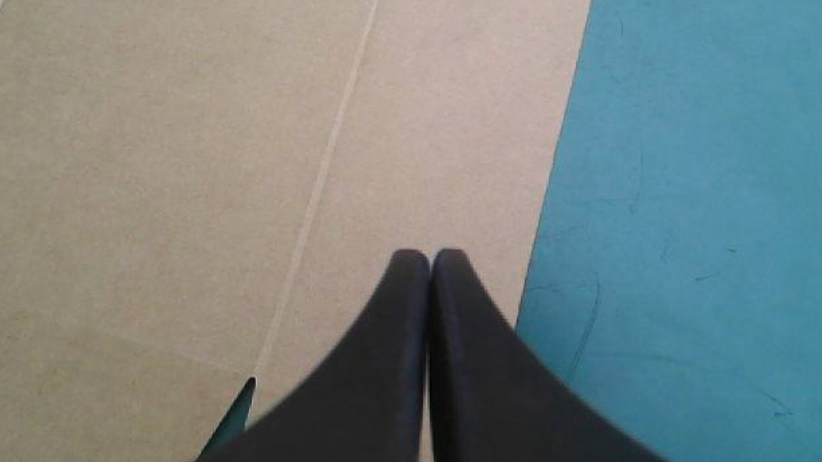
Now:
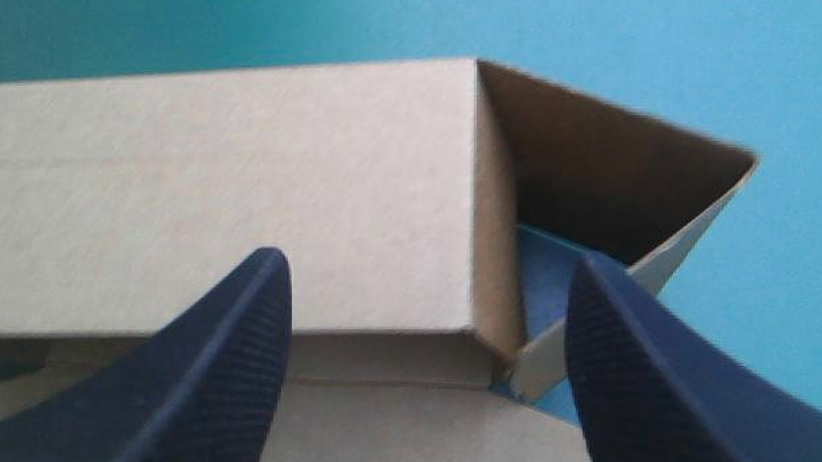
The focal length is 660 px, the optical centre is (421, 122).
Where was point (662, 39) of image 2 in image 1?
out of view
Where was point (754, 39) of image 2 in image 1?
out of view
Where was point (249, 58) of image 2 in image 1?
out of view
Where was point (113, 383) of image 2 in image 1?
on the gripper
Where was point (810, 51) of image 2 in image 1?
out of view
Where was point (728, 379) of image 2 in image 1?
on the gripper
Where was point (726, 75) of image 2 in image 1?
out of view
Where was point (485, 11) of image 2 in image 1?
out of view
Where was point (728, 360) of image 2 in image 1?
on the gripper
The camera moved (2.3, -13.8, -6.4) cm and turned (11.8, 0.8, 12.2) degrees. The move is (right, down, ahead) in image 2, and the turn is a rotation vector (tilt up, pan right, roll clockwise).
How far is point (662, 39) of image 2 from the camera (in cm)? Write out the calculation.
Match in image 1: out of view, so can't triangulate
Depth: about 44.8 cm
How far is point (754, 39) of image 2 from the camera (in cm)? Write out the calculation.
Match in image 1: out of view, so can't triangulate
Depth: about 43.8 cm
